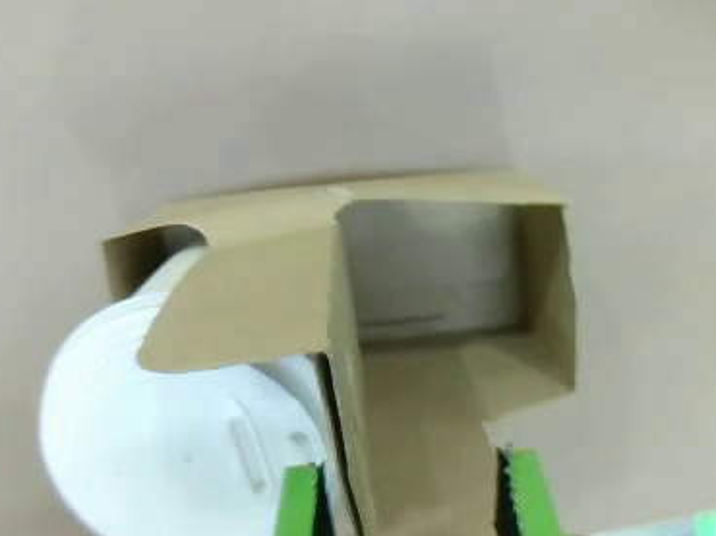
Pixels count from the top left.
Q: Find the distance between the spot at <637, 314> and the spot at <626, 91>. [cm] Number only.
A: 12.0
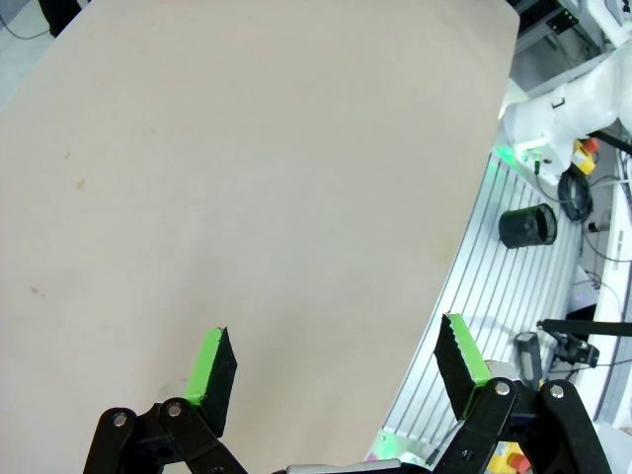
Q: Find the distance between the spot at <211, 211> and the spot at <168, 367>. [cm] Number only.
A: 17.4
